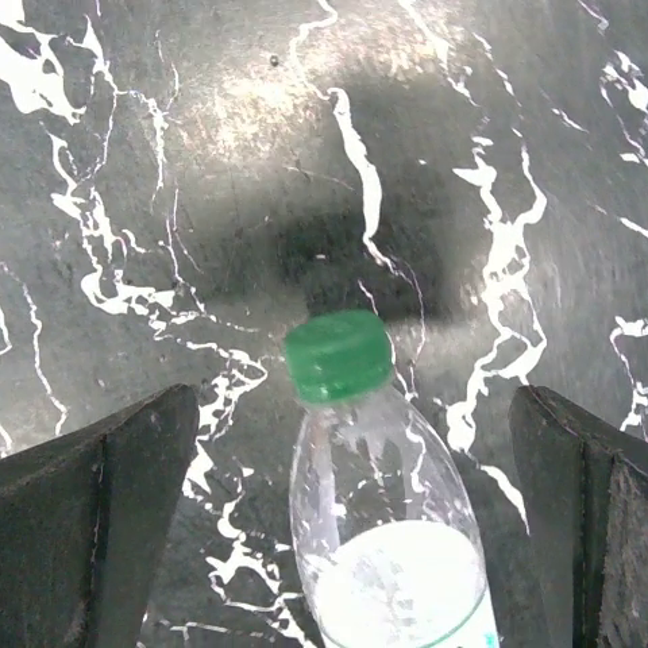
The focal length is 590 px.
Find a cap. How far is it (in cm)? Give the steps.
Location: (338, 347)
Opposite edges: (287, 368), (389, 343)
Size in the image = √((389 - 287)² + (368 - 343)²) = 105 px
Real size ≈ 3.1 cm
Depth = focal length · real size / size in the image = 590 · 3.1 / 105 = 17.4 cm
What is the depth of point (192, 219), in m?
0.195
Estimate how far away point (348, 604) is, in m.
0.171
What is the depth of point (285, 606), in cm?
25.3
